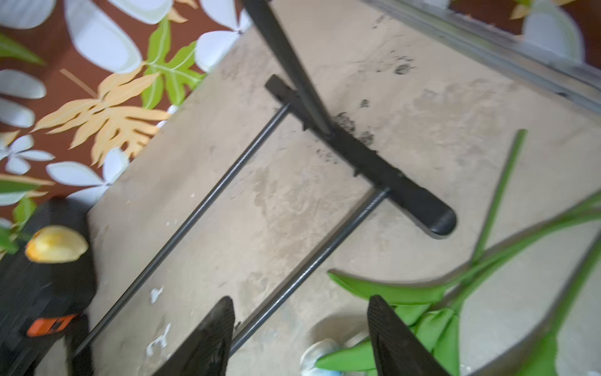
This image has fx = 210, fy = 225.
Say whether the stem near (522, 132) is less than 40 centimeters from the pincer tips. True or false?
True
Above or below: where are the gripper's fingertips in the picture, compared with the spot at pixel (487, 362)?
Above
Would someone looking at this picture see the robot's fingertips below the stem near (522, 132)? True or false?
True
